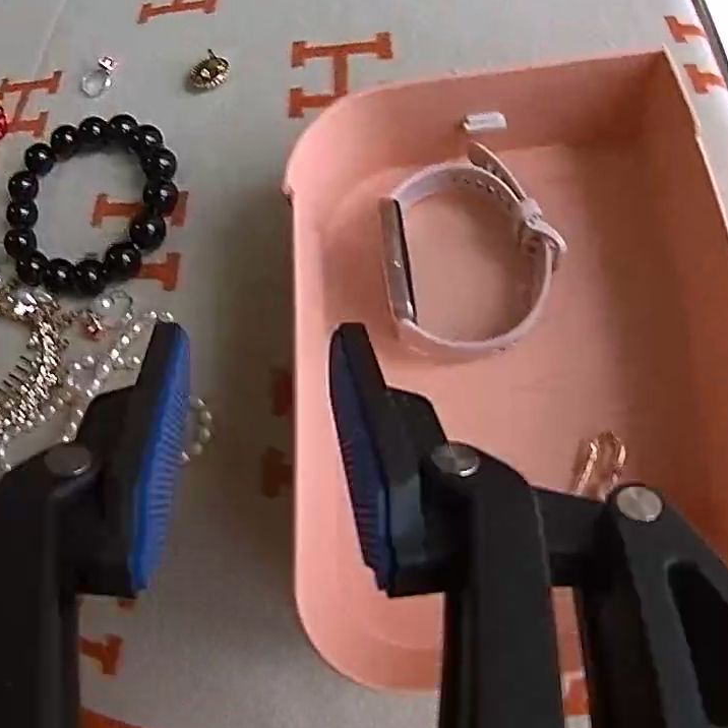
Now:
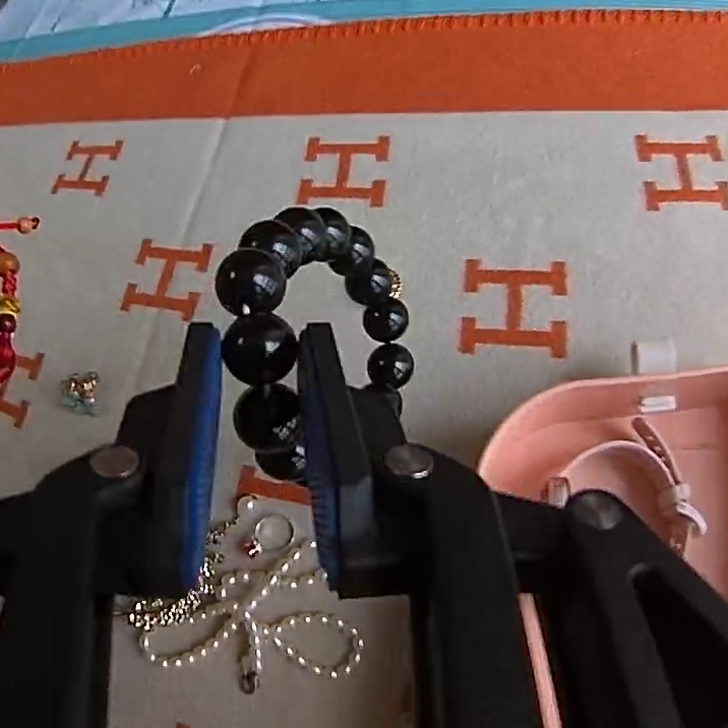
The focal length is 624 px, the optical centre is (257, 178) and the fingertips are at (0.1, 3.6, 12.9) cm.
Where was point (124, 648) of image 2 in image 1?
out of view
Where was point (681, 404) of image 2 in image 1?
[514, 125]
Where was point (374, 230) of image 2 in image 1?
[207, 31]
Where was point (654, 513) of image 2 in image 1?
[509, 246]
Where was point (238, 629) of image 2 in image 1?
[85, 416]
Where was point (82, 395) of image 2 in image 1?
out of view
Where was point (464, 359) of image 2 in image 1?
[291, 122]
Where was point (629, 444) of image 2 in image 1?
[463, 166]
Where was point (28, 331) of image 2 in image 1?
out of view
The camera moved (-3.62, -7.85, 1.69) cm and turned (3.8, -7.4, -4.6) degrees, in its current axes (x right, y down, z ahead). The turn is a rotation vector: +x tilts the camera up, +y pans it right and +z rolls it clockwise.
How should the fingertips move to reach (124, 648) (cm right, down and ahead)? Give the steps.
Same point in image 1: out of view, so can't triangulate
Estimated depth ≈ 20.9 cm
Right of the camera ≈ -5.8 cm
Down from the camera ≈ 20.3 cm
From the fingertips = (right, down, depth) − fingertips = (-5.8, 20.3, 20.9) − (0.1, 3.6, 12.9) = (-5.9, 16.7, 8.0) cm
Between the fingers? no
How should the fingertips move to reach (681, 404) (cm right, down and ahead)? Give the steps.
Same point in image 1: (514, 125)
Lens distortion: too large to triangulate
Estimated depth ≈ 18.0 cm
Right of the camera ≈ 15.7 cm
Down from the camera ≈ 8.3 cm
From the fingertips = (right, down, depth) − fingertips = (15.7, 8.3, 18.0) − (0.1, 3.6, 12.9) = (15.6, 4.7, 5.1) cm
Between the fingers? no
